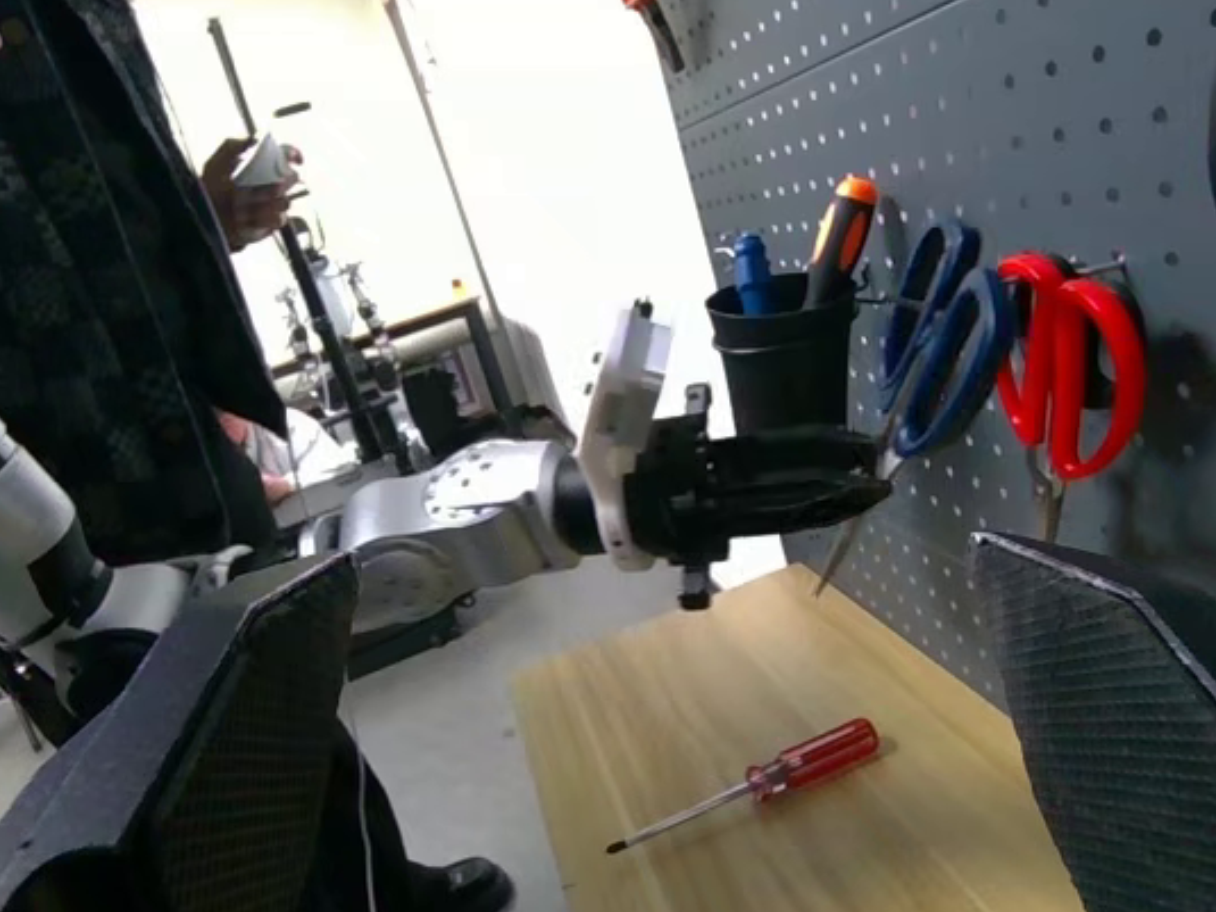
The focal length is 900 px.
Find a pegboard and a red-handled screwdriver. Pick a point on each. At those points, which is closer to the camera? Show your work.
Pegboard: at (1030, 108), depth ~ 35.0 cm
Red-handled screwdriver: at (842, 747), depth ~ 54.1 cm
Compare the depths: 35.0 < 54.1
Closer to the camera: pegboard
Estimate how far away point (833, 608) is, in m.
0.717
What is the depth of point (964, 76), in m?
0.379
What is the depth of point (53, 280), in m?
0.762
